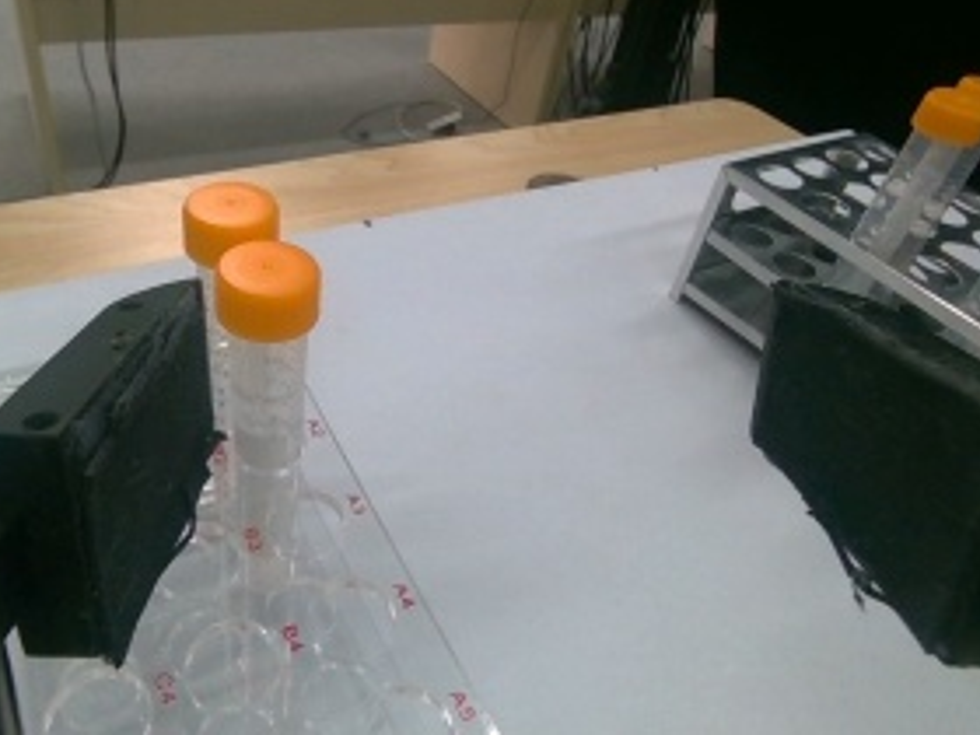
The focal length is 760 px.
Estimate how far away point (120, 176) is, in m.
1.673
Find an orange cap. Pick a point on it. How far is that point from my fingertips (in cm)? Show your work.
Where the fingertips would meet: pixel (472, 328), depth ≈ 11.2 cm
Orange cap: pixel (267, 278), depth ≈ 14.8 cm
Ahead = object depth − fingertip depth = 14.8 − 11.2 = 3.6 cm
Right of the fingertips ≈ -3.7 cm
Down from the fingertips ≈ -0.9 cm
Straight-line distance = √(ahead² + right² + down²) = √(3.6² + (-3.7)² + (-0.9)²) = 5.2 cm
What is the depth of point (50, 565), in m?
0.066
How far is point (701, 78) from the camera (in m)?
1.540
